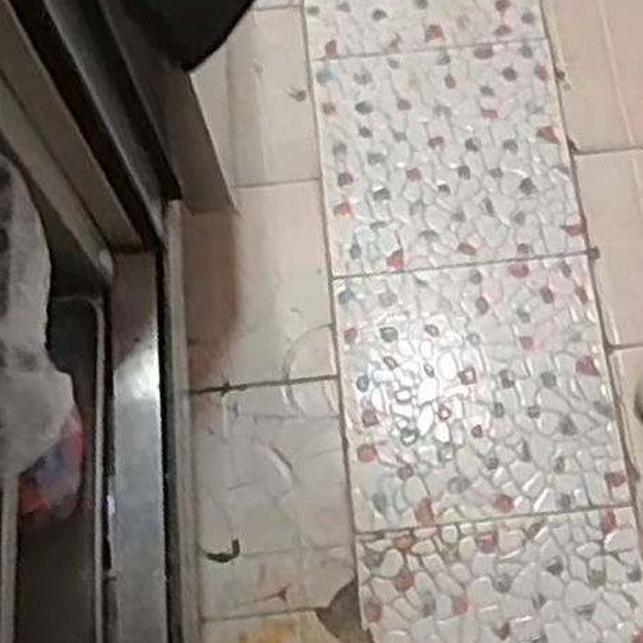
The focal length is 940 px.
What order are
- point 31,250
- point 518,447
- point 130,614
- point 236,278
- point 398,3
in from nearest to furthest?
point 31,250
point 130,614
point 518,447
point 236,278
point 398,3

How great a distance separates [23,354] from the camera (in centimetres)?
59.4

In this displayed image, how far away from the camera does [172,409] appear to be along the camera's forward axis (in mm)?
856

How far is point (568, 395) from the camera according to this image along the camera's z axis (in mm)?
1013

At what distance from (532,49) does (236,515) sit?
0.673 metres

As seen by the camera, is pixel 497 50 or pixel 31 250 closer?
pixel 31 250

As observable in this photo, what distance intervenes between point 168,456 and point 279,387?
0.785 feet

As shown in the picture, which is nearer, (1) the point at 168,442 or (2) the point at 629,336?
(1) the point at 168,442

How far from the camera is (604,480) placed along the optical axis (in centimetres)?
96.8

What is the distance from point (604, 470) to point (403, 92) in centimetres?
52.0

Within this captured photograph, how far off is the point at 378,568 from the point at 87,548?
32.0 centimetres

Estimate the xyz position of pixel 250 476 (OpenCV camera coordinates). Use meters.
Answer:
(-0.076, 0.166, 1.004)

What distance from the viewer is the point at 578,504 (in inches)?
37.94

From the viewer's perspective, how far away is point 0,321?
1.961ft

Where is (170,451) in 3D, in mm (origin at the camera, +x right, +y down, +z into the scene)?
(-132, 115, 834)

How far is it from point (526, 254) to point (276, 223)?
0.955 feet

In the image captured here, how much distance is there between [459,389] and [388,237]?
0.205 m

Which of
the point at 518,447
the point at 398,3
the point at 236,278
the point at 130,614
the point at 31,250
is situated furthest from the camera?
the point at 398,3

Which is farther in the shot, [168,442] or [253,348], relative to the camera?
[253,348]

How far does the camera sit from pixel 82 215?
850 mm

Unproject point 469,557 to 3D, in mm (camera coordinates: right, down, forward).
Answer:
(154, 246, 955)

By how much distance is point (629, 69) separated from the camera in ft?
3.821

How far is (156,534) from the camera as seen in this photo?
2.617 ft
